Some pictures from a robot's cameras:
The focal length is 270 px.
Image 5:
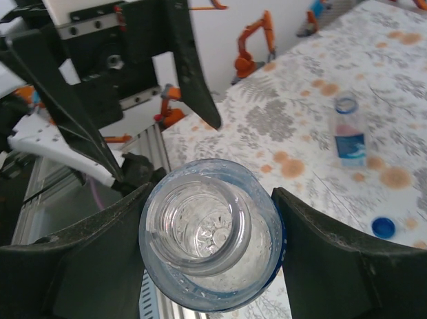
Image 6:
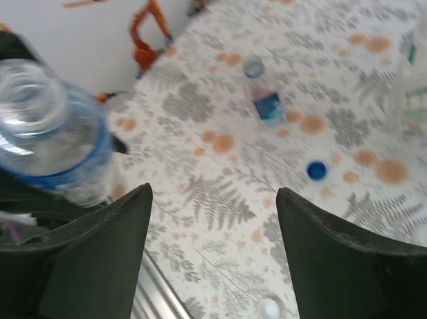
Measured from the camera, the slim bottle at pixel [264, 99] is forty-two centimetres away.
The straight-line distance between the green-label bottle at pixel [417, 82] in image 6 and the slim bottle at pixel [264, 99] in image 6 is nineteen centimetres.
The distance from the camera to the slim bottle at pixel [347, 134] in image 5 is thirty-nine centimetres.
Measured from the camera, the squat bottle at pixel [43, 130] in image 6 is fourteen centimetres away.
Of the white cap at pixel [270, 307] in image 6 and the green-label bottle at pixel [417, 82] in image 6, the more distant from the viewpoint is the white cap.
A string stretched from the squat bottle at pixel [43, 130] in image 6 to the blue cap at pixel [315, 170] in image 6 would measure thirty-nine centimetres.
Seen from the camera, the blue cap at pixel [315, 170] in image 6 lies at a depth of forty-four centimetres.
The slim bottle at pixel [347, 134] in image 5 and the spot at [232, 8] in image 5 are fifty-one centimetres apart.
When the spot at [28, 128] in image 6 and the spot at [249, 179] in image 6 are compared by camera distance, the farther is the spot at [249, 179] in image 6.
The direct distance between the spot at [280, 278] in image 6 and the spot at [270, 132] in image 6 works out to twenty-six centimetres.
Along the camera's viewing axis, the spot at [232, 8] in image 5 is seventy-two centimetres out.
